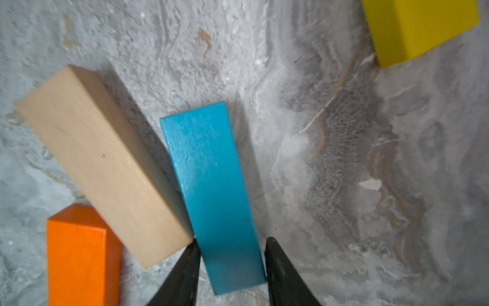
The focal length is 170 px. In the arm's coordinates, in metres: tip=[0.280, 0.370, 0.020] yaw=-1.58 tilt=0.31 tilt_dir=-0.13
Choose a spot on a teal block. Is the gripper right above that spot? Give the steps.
Teal block: at (211, 196)
Where the gripper would land: (235, 248)
Error right in the image ≈ -0.012 m
Error up in the image ≈ 0.033 m
Image right, in the arm's axes = (cos(yaw), sin(yaw)) = (cos(-1.58), sin(-1.58)) = (-0.009, -1.000)
Image up, in the arm's axes = (-sin(yaw), cos(yaw)) = (1.000, -0.009)
Move = error right × image right + error up × image up = -0.012 × (-0.009, -1.000) + 0.033 × (1.000, -0.009) = (0.033, 0.012) m
Target = tip + move = (0.280, 0.370) + (0.033, 0.012) = (0.313, 0.382) m
Distance to move = √(0.033² + 0.012²) = 0.035 m
Lined up (within 0.02 m)? 0.035 ≥ 0.02, so no
